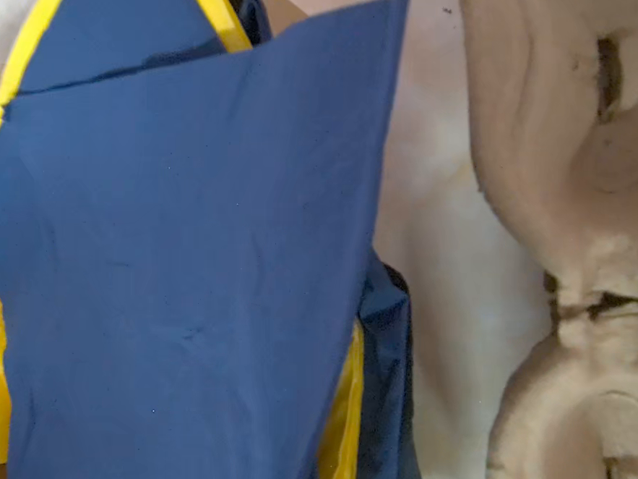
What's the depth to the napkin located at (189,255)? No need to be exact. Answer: Around 16 centimetres
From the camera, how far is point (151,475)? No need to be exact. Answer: Around 17 centimetres
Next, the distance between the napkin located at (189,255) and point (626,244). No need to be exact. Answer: Around 12 centimetres
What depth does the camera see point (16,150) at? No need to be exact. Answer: Around 21 centimetres
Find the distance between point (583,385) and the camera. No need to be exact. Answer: Around 11 centimetres
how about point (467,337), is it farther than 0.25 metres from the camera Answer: No
